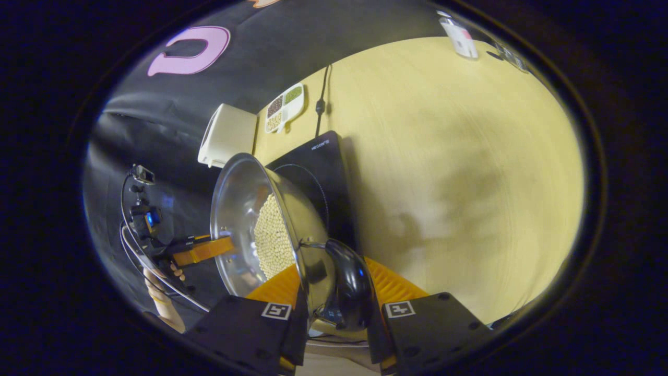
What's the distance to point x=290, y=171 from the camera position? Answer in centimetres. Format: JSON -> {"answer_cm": 29.3}
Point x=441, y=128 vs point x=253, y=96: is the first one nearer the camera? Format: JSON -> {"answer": true}
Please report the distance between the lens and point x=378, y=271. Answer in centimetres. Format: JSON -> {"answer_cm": 10.9}
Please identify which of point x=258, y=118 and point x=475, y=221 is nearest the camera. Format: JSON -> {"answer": "point x=475, y=221"}
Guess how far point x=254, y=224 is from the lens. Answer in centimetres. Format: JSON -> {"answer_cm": 26.7}
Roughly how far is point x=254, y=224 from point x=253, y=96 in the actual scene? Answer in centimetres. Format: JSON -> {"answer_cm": 49.8}
